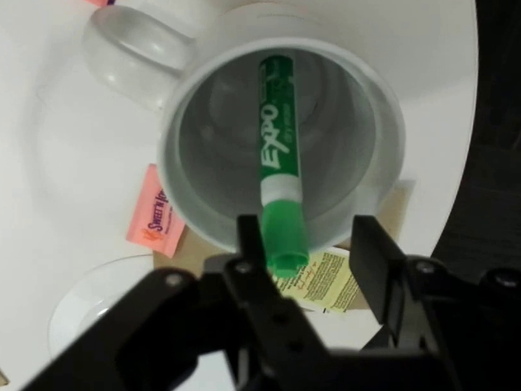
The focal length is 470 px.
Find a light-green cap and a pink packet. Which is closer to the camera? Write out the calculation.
Light-green cap: at (282, 214), depth ~ 17.8 cm
Pink packet: at (157, 225), depth ~ 31.1 cm
Compare the depths: 17.8 < 31.1
Closer: light-green cap
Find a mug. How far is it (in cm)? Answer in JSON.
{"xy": [188, 76], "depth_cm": 15.4}
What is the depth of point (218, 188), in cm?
21.3
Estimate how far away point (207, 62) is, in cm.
14.9
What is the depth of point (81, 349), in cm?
9.4
